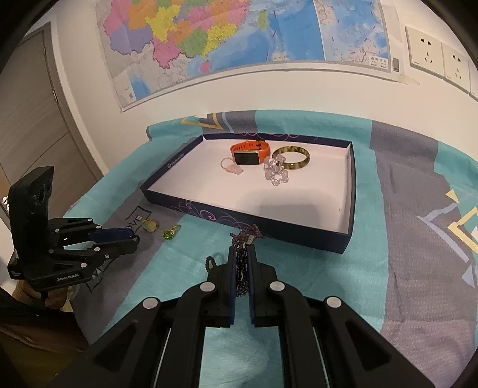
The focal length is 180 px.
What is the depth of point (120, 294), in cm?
16.8
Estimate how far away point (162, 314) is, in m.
0.065
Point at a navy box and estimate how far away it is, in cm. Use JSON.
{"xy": [311, 210], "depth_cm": 20.2}
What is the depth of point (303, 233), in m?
0.157
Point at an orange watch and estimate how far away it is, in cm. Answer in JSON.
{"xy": [249, 152], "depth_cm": 27.7}
